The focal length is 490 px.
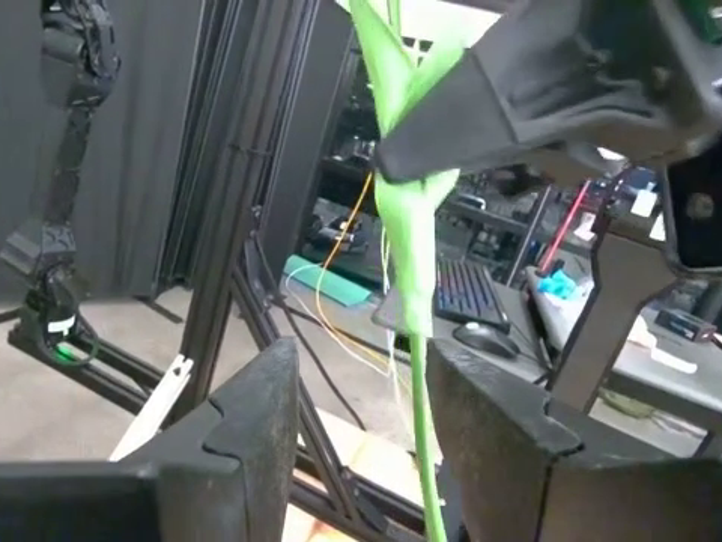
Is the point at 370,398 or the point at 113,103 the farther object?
the point at 370,398

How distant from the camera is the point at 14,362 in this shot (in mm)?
1769

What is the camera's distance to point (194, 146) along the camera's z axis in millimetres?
2440

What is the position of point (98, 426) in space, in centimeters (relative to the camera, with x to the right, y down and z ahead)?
(-92.2, 54.7, 163.1)

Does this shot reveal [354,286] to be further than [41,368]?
Yes

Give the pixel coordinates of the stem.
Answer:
(412, 301)

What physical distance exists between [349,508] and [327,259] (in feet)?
10.387

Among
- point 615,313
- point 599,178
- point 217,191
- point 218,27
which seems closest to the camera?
point 599,178

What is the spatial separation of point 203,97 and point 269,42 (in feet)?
7.036

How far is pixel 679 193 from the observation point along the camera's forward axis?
0.577ft

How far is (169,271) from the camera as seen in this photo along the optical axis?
2.690 meters

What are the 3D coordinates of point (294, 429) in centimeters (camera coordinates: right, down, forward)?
(-1.3, 3.1, 9.3)

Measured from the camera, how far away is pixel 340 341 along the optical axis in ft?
9.618

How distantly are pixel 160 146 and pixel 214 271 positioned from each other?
2013 mm

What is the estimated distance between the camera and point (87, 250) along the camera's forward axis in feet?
7.265

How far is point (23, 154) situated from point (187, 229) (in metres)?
0.923

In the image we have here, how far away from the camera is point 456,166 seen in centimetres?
12.9

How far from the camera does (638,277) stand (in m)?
0.405
